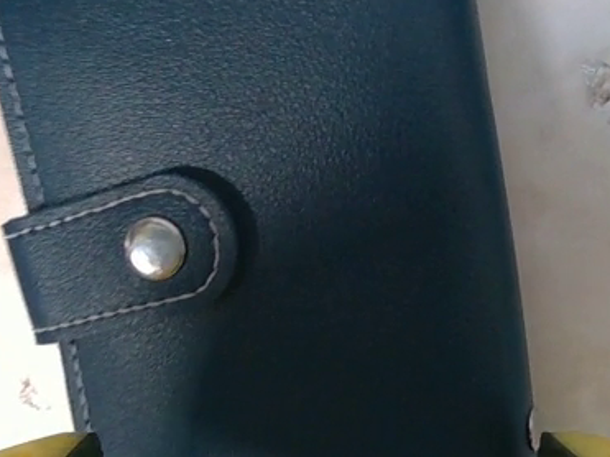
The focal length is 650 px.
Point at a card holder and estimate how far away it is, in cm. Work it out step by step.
Location: (260, 245)
Opposite edges: (11, 250), (500, 175)
Span in pixels = √((500 − 11)² + (250 − 175)²) = 495 px
Physical span ≈ 7.9 cm
Depth = focal length × physical span / span in pixels = 650 × 7.9 / 495 = 10.4 cm
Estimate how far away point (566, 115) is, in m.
0.10
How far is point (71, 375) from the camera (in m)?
0.11
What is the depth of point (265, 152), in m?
0.10
